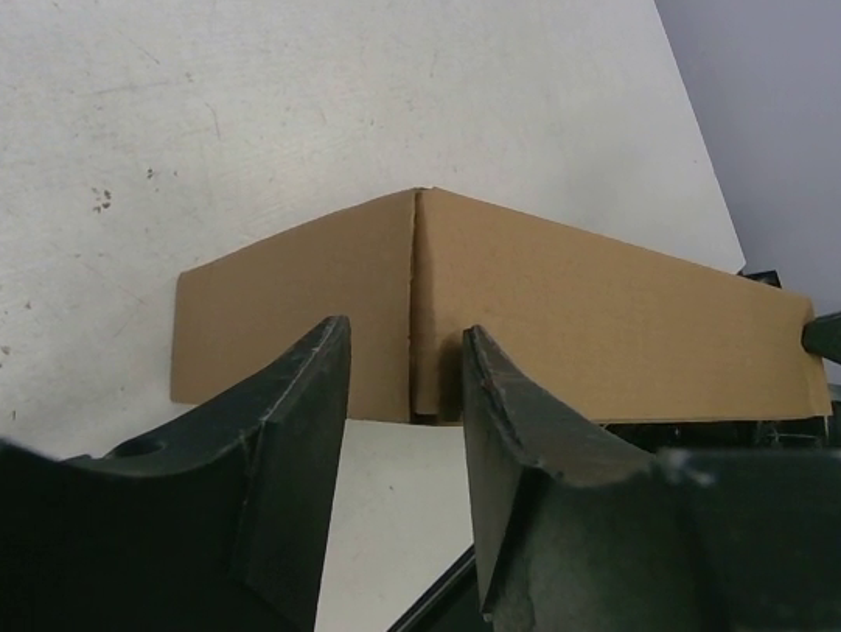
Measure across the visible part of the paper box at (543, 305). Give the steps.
Real size ≈ 32.0 cm
Edges: (176, 305), (810, 305)
Size in pixels = 810 - 176 = 634 px
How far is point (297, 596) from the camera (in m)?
0.103
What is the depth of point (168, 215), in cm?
29.8
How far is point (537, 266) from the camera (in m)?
0.178
